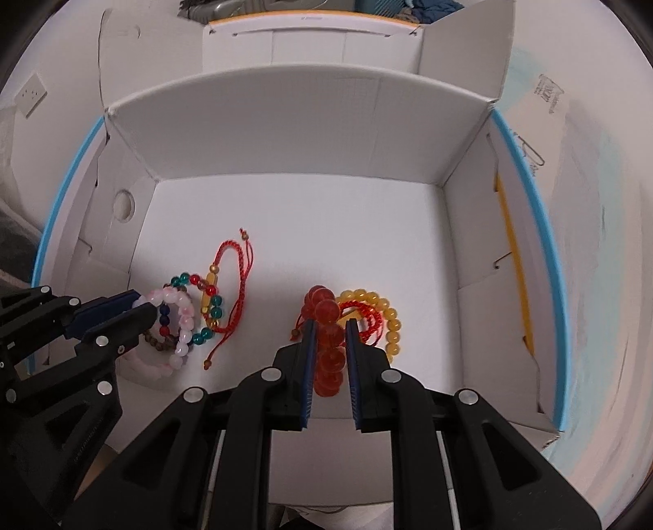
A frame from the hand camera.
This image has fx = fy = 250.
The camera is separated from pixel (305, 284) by 20.2 centimetres.
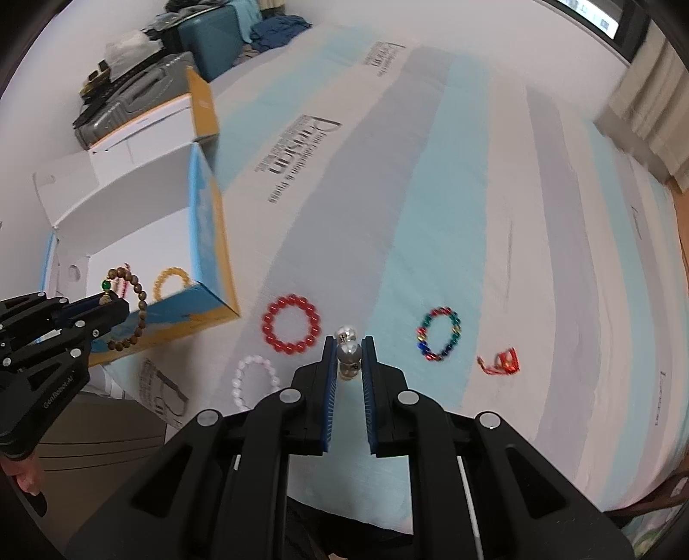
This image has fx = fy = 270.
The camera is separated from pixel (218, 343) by 29.9 centimetres.
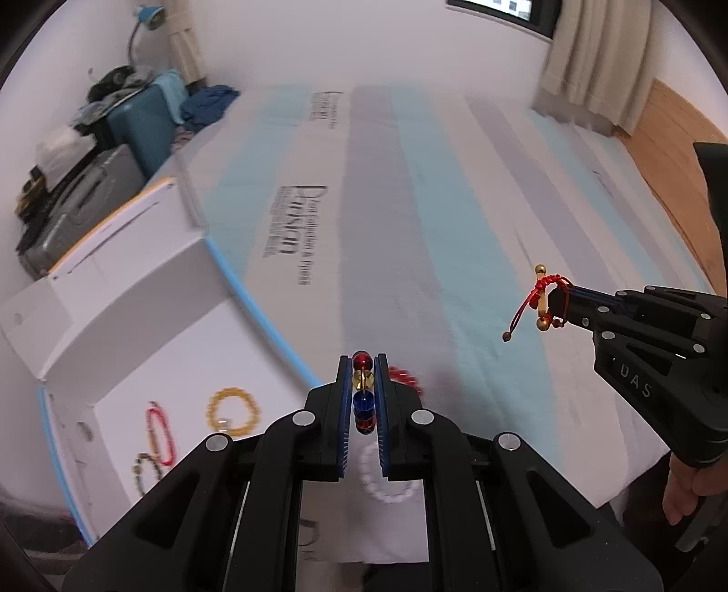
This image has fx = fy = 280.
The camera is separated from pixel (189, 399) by 29.2 centimetres.
